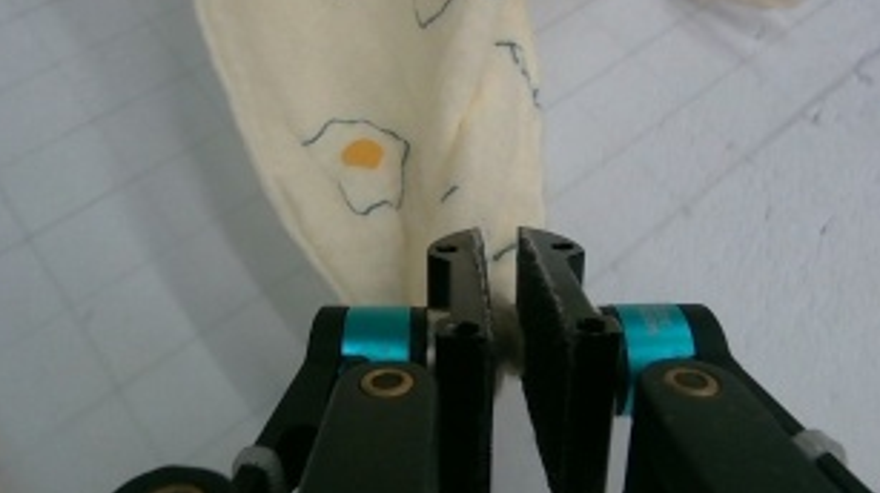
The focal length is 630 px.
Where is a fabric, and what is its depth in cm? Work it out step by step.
Location: (365, 24)
Endpoints: (236, 112), (537, 102)
Size in pixels = √((537 - 236)² + (112 - 102)²) = 301 px
Real size ≈ 6.3 cm
Depth = focal length × real size / size in pixels = 630 × 6.3 / 301 = 13.2 cm
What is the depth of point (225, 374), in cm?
12.1
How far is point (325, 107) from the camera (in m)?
0.126
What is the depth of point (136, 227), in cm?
13.2
